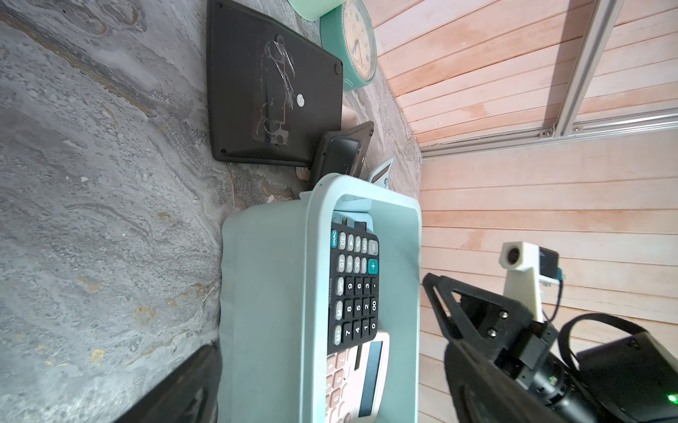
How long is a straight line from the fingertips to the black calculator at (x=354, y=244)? around 13.9 cm
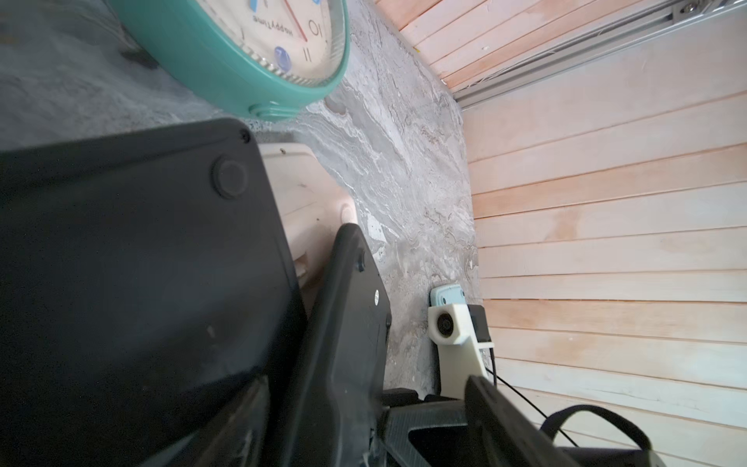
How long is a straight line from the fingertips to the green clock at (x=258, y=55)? around 13.1 cm
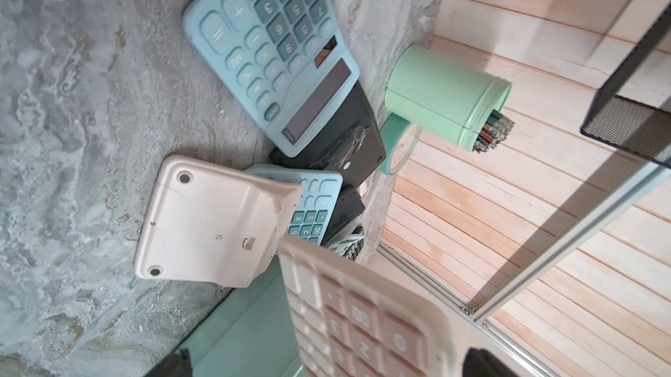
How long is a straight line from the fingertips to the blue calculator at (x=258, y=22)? around 21.8 cm
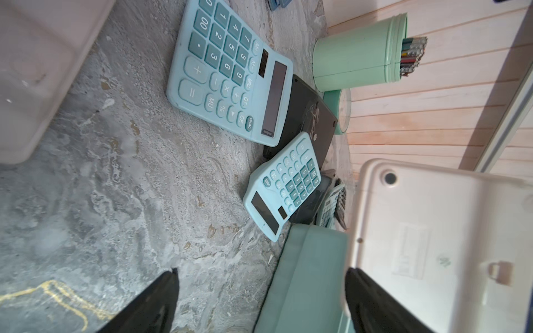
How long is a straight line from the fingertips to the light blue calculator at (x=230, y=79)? around 18.6 cm
